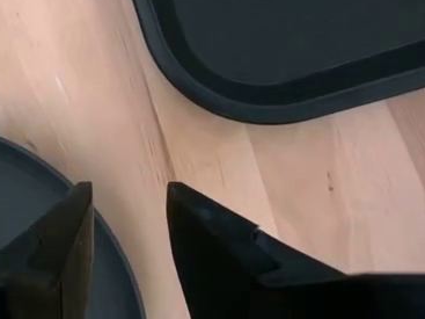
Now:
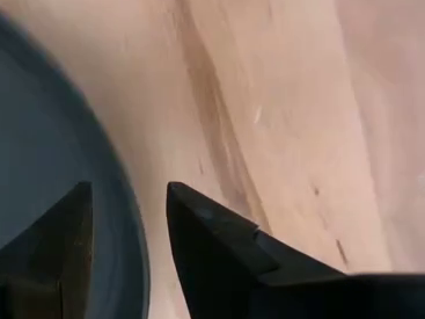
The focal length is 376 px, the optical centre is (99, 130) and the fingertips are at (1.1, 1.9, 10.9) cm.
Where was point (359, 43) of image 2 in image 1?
[277, 200]
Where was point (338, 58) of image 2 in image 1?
[265, 207]
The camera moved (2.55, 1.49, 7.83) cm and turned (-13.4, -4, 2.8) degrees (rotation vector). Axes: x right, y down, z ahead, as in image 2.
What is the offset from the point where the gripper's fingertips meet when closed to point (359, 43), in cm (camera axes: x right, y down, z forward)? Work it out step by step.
Same point in image 1: (277, 200)
Lens distortion: small
Without the rotation = (277, 200) rotated by (13.4, 4, -2.8) degrees = (309, 103)
Shift in y = 103 − 43 = 60 px
Pixels from centre = 103 − 130 = -27 px
Depth = (focal length × move down − pixels from centre × move ahead) ÷ shift = (376 × 1.49 − (-27) × 7.83) ÷ 60 = (560.24 − (-211.41)) ÷ 60 = 771.65 ÷ 60 = 12.9 cm
Right of the camera ≈ 9.1 cm
Down from the camera ≈ -3.0 cm
Offset = (right, down, depth) − fingertips = (9.1, -3.0, 12.9) − (1.1, 1.9, 10.9) = (8.0, -4.9, 2.0) cm
Between the fingers? no
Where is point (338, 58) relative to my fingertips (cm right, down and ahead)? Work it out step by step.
Same point in image 1: (265, 207)
Lens distortion: small
Without the rotation = (265, 207) rotated by (13.4, 4, -2.8) degrees = (296, 110)
Shift in y = 110 − 58 = 52 px
Pixels from centre = 110 − 130 = -20 px
Depth = (focal length × move down − pixels from centre × move ahead) ÷ shift = (376 × 1.49 − (-20) × 7.83) ÷ 52 = (560.24 − (-156.6)) ÷ 52 = 716.84 ÷ 52 = 13.8 cm
Right of the camera = (x − centre x) × depth ÷ focal length = (338 − 99) × 13.8 ÷ 376 = 8.8 cm
Down from the camera = (y − centre y) × depth ÷ focal length = (58 − 130) × 13.8 ÷ 376 = -2.6 cm
Offset = (right, down, depth) − fingertips = (8.8, -2.6, 13.8) − (1.1, 1.9, 10.9) = (7.7, -4.5, 2.9) cm
Between the fingers? no
